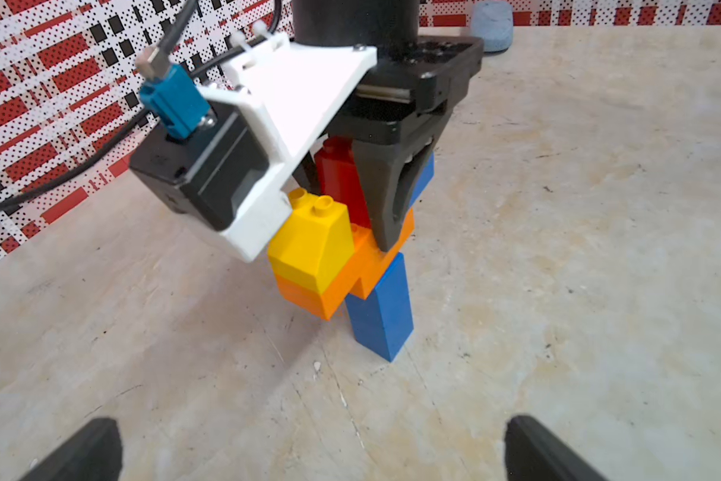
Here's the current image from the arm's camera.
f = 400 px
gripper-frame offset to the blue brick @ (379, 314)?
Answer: 4.6 cm right / 8.4 cm down / 13.8 cm forward
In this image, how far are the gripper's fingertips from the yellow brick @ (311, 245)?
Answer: Approximately 9.5 cm
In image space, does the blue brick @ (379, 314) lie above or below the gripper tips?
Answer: Above
